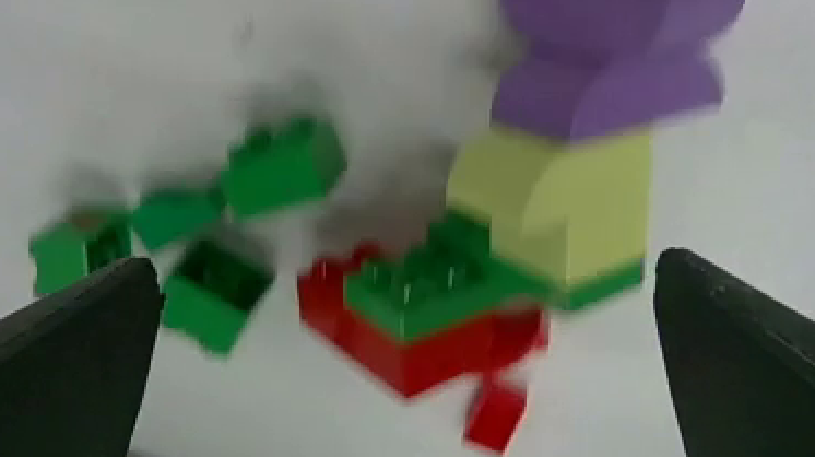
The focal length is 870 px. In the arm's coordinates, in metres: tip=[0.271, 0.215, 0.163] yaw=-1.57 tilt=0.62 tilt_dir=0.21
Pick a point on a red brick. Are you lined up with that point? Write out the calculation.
Red brick: pixel (420, 346)
Going straight down, the gripper lands at: (464, 140)
Error right in the image ≈ -0.013 m
Error up in the image ≈ -0.062 m
Image right, in the arm's axes = (cos(yaw), sin(yaw)) = (cos(-1.57), sin(-1.57)) = (0.001, -1.000)
Image up, in the arm's axes = (-sin(yaw), cos(yaw)) = (1.000, 0.001)
Move = error right · image right + error up · image up = -0.013 · (0.001, -1.000) + (-0.062) · (1.000, 0.001) = (-0.062, 0.013) m
Target = tip + move = (0.271, 0.215) + (-0.062, 0.013) = (0.209, 0.228) m
Length of the move = √((-0.062)² + 0.013²) = 0.063 m
Lined up (within 0.02 m)? 0.063 ≥ 0.02, so no
